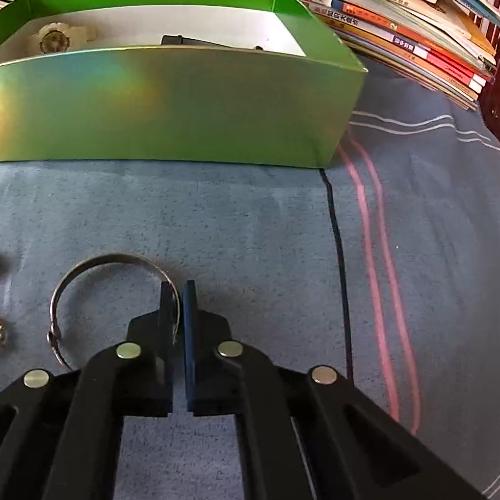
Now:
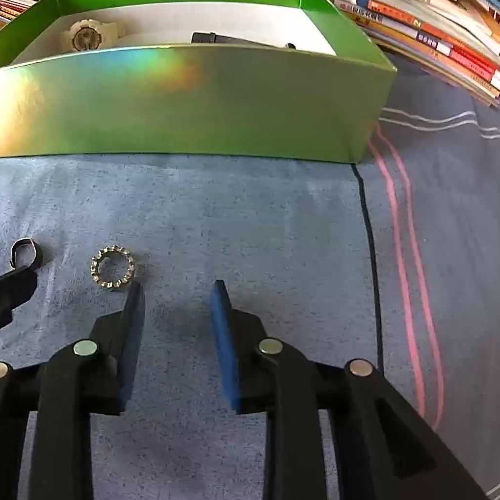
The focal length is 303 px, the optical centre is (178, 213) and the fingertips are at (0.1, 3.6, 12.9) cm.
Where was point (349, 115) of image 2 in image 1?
[316, 118]
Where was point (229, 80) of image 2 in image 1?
[194, 83]
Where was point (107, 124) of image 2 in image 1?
[70, 130]
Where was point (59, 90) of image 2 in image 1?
[23, 95]
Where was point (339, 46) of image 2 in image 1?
[309, 49]
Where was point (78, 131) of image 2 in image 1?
[40, 137]
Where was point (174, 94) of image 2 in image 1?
[138, 99]
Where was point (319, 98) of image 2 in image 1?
[285, 100]
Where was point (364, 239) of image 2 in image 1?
[332, 247]
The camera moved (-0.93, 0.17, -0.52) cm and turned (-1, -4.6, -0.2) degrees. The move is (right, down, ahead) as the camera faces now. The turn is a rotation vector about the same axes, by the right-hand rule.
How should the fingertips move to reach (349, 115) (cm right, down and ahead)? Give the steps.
Same point in image 1: (316, 118)
Lens distortion: too large to triangulate
Estimated depth ≈ 14.0 cm
Right of the camera ≈ 9.3 cm
Down from the camera ≈ -5.4 cm
Offset = (right, down, depth) - fingertips = (9.3, -5.4, 14.0) - (0.1, 3.6, 12.9) = (9.2, -9.0, 1.1) cm
Between the fingers? no
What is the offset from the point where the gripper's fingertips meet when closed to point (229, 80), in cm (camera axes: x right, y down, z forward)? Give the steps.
Same point in image 1: (194, 83)
Lens distortion: too large to triangulate
Estimated depth ≈ 13.5 cm
Right of the camera ≈ 2.4 cm
Down from the camera ≈ -6.4 cm
Offset = (right, down, depth) - fingertips = (2.4, -6.4, 13.5) - (0.1, 3.6, 12.9) = (2.3, -10.0, 0.6) cm
Between the fingers? no
